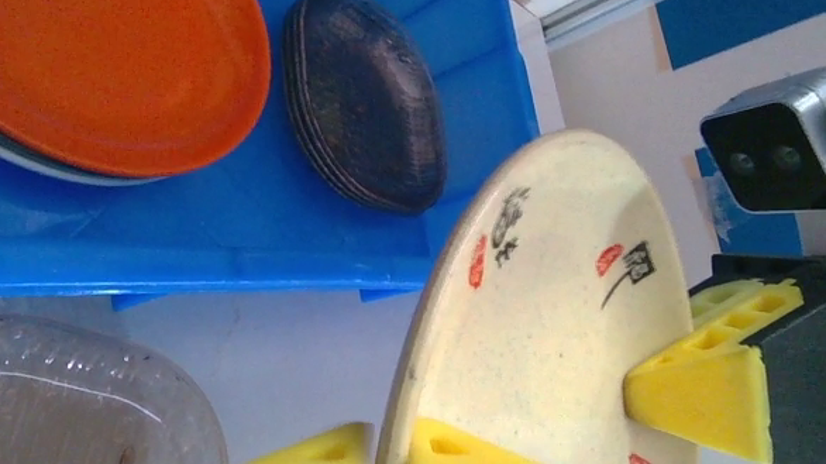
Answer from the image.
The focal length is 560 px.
1. Suppose the picture is rotated 270 degrees clockwise. Is the cream plate seen at <554, 292> then in the top or bottom half?
top
2. If the robot turns its camera a little to the left, does the cream plate seen at <554, 292> move toward the middle of the view?
no
